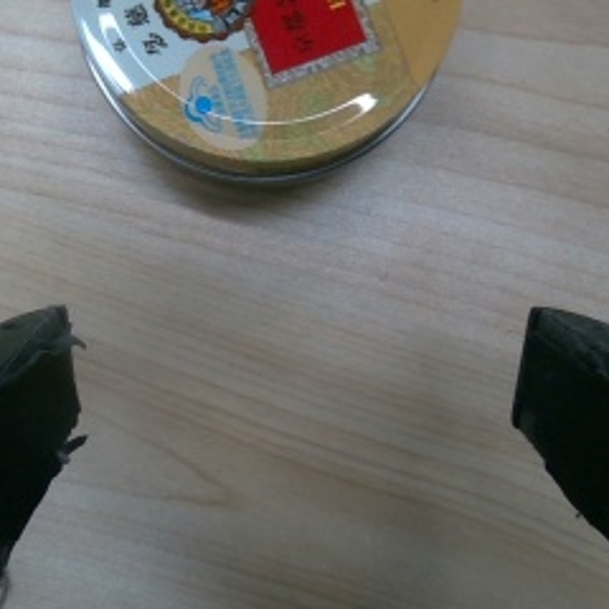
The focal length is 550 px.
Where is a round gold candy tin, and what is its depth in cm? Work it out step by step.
Pixel: (265, 87)
Edge pixels: (105, 91), (422, 91)
Apparent size = 422 - 105 = 317 px
Physical size ≈ 5.5 cm
Distance = focal length · physical size / apparent size = 550 · 5.5 / 317 = 9.5 cm
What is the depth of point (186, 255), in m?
0.117
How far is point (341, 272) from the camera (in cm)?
11.8
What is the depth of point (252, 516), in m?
0.116
